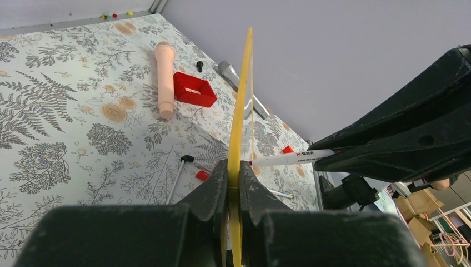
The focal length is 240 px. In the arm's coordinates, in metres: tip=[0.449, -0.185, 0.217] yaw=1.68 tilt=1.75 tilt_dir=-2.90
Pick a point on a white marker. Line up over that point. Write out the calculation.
White marker: at (308, 157)
Going straight down, the gripper lands: below the picture
Error right in the picture ≈ 0.066 m
Error up in the picture ≈ 0.039 m
Picture right, in the arm's axes = (cos(yaw), sin(yaw)) = (cos(1.68), sin(1.68)) = (-0.109, 0.994)
Picture up, in the arm's axes = (-sin(yaw), cos(yaw)) = (-0.994, -0.109)
Move = error right × picture right + error up × picture up = 0.066 × (-0.109, 0.994) + 0.039 × (-0.994, -0.109) = (-0.046, 0.061) m
Target = tip + move = (0.449, -0.185) + (-0.046, 0.061) = (0.403, -0.124) m
Distance to move = √((-0.046)² + 0.061²) = 0.076 m
Lined up before the move (within 0.02 m)? 0.076 ≥ 0.02, so no
